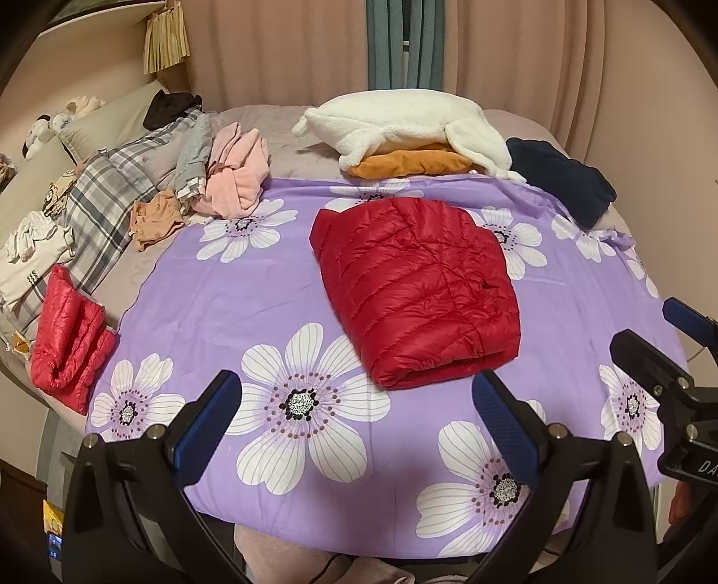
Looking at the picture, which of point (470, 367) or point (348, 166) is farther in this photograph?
point (348, 166)

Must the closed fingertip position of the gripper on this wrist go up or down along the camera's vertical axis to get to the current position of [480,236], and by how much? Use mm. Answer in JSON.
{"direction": "up", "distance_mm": 120}

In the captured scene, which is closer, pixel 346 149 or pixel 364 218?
pixel 364 218

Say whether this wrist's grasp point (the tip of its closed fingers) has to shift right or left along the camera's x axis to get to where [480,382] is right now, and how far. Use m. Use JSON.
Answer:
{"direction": "right", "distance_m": 0.049}

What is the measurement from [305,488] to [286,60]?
1.486 m

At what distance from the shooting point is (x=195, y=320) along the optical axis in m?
0.429

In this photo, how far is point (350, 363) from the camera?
0.375 m

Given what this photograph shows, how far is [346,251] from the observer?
0.386m

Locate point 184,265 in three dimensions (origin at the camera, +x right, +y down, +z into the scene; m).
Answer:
(-0.387, -0.064, 0.524)

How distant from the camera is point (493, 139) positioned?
602 millimetres

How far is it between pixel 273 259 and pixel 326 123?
348 mm

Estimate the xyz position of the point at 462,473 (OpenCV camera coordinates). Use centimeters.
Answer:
(12.3, 21.4, 26.7)

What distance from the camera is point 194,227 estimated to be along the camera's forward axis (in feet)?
2.027

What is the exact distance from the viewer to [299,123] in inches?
23.66

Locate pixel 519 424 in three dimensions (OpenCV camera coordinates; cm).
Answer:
(5.0, 4.1, 7.0)

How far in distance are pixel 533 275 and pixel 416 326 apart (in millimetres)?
345

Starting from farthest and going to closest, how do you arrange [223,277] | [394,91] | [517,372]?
1. [394,91]
2. [223,277]
3. [517,372]

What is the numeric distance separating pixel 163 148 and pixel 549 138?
1.447m

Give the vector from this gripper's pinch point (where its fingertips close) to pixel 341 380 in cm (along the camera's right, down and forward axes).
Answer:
(-2.4, 7.9, 22.9)

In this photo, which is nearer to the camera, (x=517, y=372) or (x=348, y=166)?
(x=517, y=372)

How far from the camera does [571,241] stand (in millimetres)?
535

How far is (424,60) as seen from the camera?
88.7cm

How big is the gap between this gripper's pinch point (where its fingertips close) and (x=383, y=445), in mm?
225

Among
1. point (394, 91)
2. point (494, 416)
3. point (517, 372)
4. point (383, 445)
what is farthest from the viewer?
point (394, 91)

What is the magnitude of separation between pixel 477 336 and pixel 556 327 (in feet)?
0.758

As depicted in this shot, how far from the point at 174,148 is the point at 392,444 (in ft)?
3.220

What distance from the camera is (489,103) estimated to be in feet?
3.254
